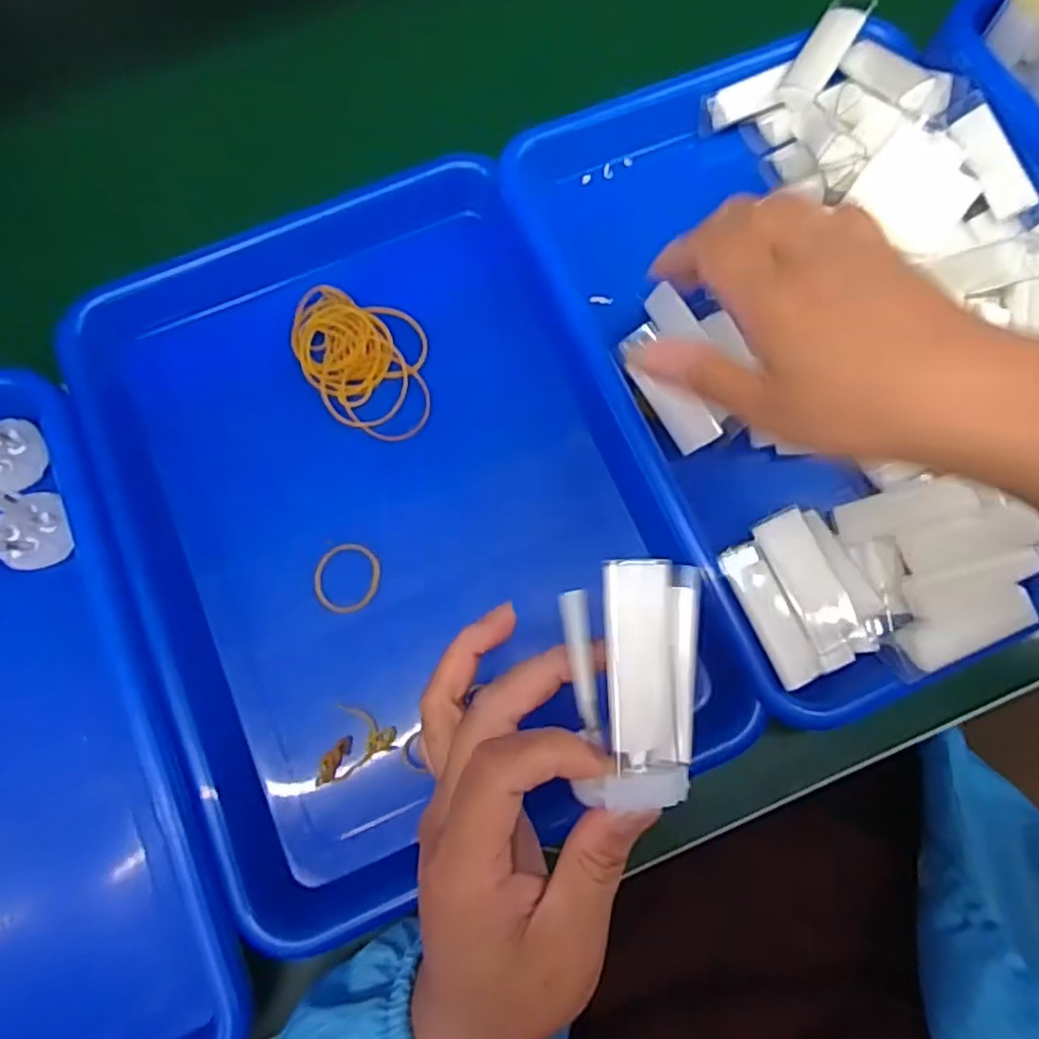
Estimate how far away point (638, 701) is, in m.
0.20
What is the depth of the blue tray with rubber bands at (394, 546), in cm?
34.3
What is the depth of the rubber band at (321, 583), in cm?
33.5
